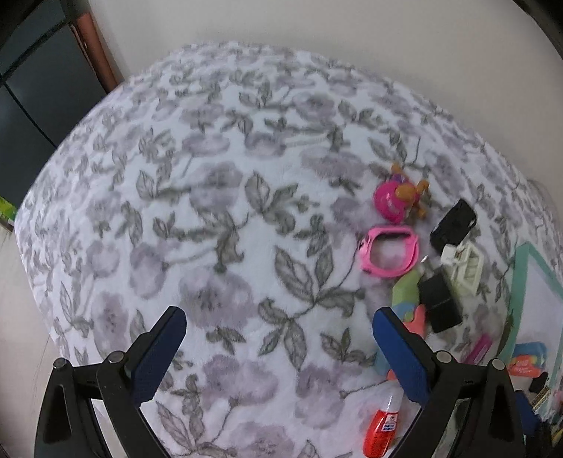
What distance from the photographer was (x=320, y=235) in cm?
21.7

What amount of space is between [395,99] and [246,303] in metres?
0.388

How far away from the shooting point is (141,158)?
0.884 feet

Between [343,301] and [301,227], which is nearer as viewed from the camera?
[343,301]

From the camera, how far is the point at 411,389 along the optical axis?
60 millimetres

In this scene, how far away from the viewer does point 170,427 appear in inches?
5.43

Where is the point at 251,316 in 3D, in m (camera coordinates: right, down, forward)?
(-0.026, 0.076, 0.187)

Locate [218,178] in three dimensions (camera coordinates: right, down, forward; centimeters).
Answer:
(-7.0, -5.7, 24.6)

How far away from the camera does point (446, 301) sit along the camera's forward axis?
0.148 m

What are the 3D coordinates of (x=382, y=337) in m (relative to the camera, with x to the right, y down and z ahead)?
(0.050, 0.053, 0.096)

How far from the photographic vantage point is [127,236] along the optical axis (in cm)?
22.1

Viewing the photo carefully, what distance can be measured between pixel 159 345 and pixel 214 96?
1.200 feet

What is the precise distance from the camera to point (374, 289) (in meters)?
0.194

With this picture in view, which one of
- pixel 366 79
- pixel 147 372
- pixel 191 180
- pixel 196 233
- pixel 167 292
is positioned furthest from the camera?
pixel 366 79

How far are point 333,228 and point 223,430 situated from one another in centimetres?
22.3

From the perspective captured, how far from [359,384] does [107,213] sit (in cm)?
34.7

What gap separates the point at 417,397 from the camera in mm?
55

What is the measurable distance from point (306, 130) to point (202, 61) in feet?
1.141

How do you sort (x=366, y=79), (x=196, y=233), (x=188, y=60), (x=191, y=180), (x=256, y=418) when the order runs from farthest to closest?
(x=188, y=60) → (x=366, y=79) → (x=191, y=180) → (x=196, y=233) → (x=256, y=418)

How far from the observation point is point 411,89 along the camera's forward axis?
331 mm

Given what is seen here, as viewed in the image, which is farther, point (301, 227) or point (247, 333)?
point (301, 227)

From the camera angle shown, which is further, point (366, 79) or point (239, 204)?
point (366, 79)
